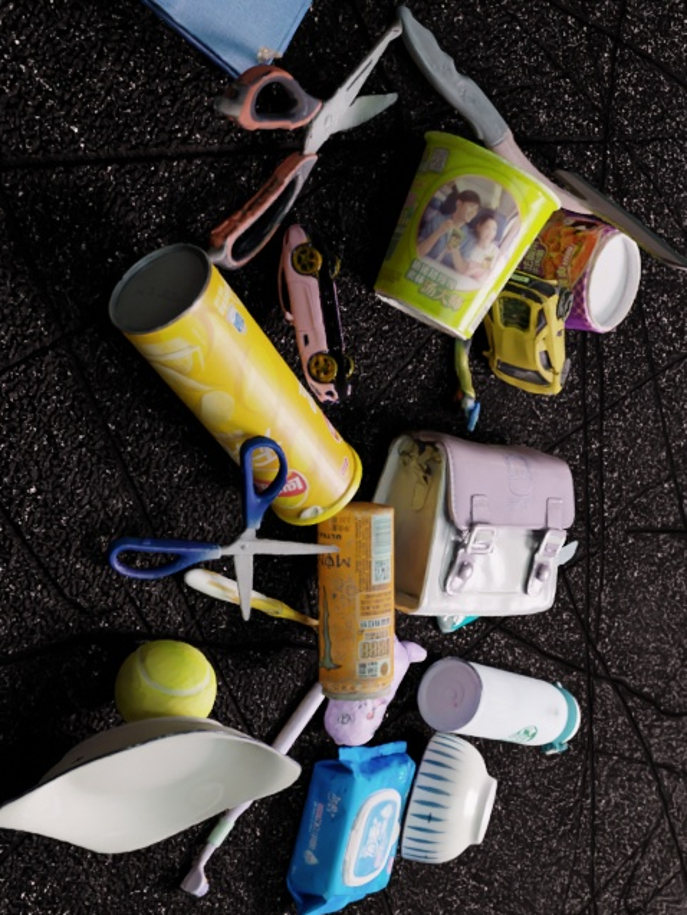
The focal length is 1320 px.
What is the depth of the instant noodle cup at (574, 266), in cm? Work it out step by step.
Edge pixels: (533, 243), (631, 308)
True size across the view ≈ 9.8 cm
Apparent size = sqrt((631 - 533)^2 + (308 - 243)^2) = 118 px
Depth = focal length * true size / apparent size = 1320 * 9.8 / 118 = 109.6 cm
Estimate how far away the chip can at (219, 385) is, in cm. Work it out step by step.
Edge pixels: (137, 260), (339, 511)
True size across the view ≈ 20.9 cm
Apparent size = sqrt((339 - 137)^2 + (511 - 260)^2) = 322 px
Depth = focal length * true size / apparent size = 1320 * 20.9 / 322 = 85.7 cm
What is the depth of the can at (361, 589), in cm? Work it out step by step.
Edge pixels: (355, 503), (357, 700)
True size across the view ≈ 15.0 cm
Apparent size = sqrt((357 - 355)^2 + (700 - 503)^2) = 197 px
Depth = focal length * true size / apparent size = 1320 * 15.0 / 197 = 100.5 cm
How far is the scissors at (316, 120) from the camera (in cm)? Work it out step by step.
Edge pixels: (399, 33), (208, 247)
True size across the view ≈ 18.5 cm
Apparent size = sqrt((399 - 208)^2 + (247 - 33)^2) = 287 px
Depth = focal length * true size / apparent size = 1320 * 18.5 / 287 = 85.1 cm
